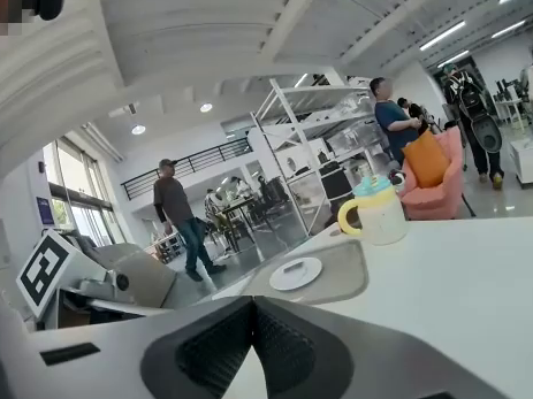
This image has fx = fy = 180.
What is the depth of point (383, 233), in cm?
39.4
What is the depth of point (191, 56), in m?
1.560
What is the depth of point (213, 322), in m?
0.069
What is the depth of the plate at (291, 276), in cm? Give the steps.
True size ≈ 14.7 cm
Opposite edges: (272, 286), (320, 261)
Apparent size = sqrt((320 - 272)^2 + (286 - 261)^2) = 54 px
Distance from the camera = focal length * true size / apparent size = 180 * 14.7 / 54 = 49.0 cm
